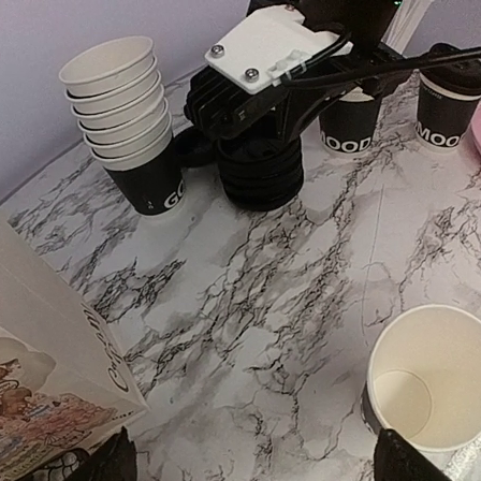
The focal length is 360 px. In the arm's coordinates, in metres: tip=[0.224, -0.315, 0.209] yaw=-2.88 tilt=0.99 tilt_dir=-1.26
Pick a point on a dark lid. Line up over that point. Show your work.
Dark lid: pixel (466, 77)
Spot straight below the gripper: (278, 463)
Error right in the image ~ 0.238 m
Error up in the image ~ 0.340 m
Image right, in the arm's axes = (cos(yaw), sin(yaw)) = (cos(-2.88), sin(-2.88)) = (-0.966, -0.259)
Image up, in the arm's axes = (-sin(yaw), cos(yaw)) = (0.259, -0.966)
Move = error right * image right + error up * image up = 0.238 * (-0.966, -0.259) + 0.340 * (0.259, -0.966) = (-0.142, -0.390) m
Goal = tip + move = (0.224, -0.315) + (-0.142, -0.390) = (0.082, -0.705) m
Distance to move = sqrt((-0.142)**2 + (-0.390)**2) = 0.415 m
Already lined up (within 0.02 m)? 0.415 >= 0.02, so no
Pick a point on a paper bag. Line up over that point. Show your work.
Paper bag: pixel (15, 378)
Spot straight below the gripper: (278, 463)
Error right in the image ~ -0.139 m
Error up in the image ~ 0.033 m
Image right, in the arm's axes = (cos(yaw), sin(yaw)) = (cos(-2.88), sin(-2.88)) = (-0.966, -0.259)
Image up, in the arm's axes = (-sin(yaw), cos(yaw)) = (0.259, -0.966)
Move = error right * image right + error up * image up = -0.139 * (-0.966, -0.259) + 0.033 * (0.259, -0.966) = (0.143, 0.004) m
Goal = tip + move = (0.224, -0.315) + (0.143, 0.004) = (0.367, -0.311) m
Distance to move = sqrt(0.143**2 + 0.004**2) = 0.143 m
Already lined up (within 0.02 m)? 0.143 >= 0.02, so no
